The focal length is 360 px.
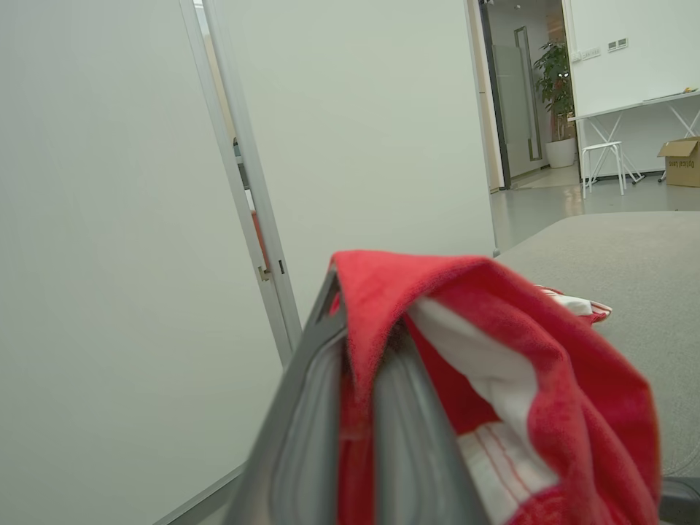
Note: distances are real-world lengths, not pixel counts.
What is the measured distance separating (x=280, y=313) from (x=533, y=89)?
5147mm

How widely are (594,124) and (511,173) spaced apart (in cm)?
116.9

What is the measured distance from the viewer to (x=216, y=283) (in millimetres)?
774

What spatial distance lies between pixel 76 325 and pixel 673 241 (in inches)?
49.40

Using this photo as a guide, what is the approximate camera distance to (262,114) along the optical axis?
81.7 centimetres

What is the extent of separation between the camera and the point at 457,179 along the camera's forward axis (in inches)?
50.61

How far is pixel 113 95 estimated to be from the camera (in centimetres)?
63.0

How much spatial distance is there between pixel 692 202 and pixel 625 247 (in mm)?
2352

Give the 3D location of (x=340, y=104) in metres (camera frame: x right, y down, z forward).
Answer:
(-0.025, -0.427, 0.949)

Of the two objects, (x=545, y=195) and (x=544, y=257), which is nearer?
(x=544, y=257)

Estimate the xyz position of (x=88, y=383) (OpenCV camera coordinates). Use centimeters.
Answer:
(-47.5, 22.2, 63.5)

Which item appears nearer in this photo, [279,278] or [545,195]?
[279,278]

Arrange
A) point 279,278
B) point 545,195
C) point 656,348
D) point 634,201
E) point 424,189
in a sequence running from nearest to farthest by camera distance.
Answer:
point 656,348 → point 279,278 → point 424,189 → point 634,201 → point 545,195

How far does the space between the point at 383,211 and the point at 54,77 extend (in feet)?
2.640

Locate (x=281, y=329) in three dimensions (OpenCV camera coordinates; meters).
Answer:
(-0.167, 0.166, 0.884)

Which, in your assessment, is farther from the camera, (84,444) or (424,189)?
(424,189)

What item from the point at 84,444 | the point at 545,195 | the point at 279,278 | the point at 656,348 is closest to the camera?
the point at 656,348

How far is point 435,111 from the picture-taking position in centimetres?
119.3

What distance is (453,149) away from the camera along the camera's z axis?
126.6 cm

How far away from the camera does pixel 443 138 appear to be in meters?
1.226

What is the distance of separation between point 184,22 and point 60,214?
455 mm

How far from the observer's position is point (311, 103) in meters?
0.894

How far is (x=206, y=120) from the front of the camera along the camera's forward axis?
0.742 meters
